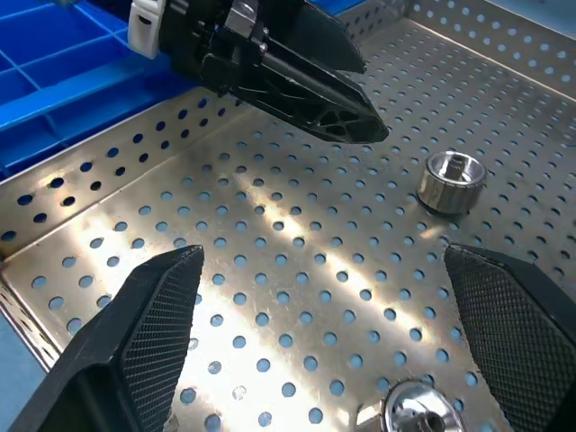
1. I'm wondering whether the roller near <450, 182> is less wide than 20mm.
no
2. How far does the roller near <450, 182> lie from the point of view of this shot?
Roughly 8.2in.
